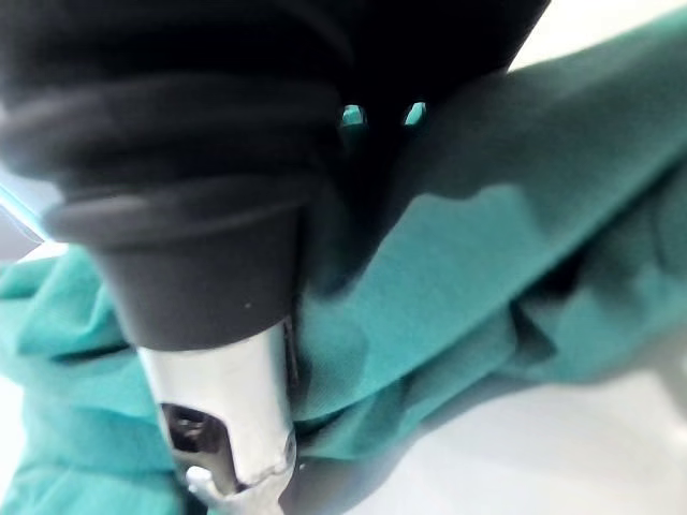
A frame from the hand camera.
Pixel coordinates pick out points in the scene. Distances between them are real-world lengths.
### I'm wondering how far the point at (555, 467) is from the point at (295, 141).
Somewhere around 0.108 m.

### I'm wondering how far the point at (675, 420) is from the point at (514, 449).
Somewhere around 0.039 m.

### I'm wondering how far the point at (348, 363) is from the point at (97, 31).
Somewhere around 0.062 m.

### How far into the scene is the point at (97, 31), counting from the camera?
It's 0.038 m away.

